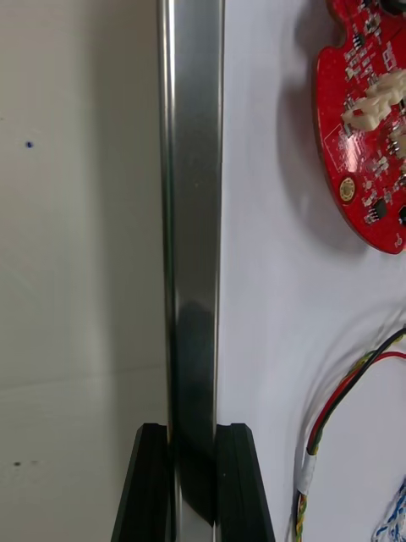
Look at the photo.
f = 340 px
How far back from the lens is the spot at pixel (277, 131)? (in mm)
118 mm
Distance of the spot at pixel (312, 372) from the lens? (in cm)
15.7 cm
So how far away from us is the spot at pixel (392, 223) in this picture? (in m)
0.138 m
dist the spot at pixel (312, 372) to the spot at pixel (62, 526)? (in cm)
13.2 cm
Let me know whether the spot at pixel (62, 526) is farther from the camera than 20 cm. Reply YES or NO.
NO
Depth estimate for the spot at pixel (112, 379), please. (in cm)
13.0 cm
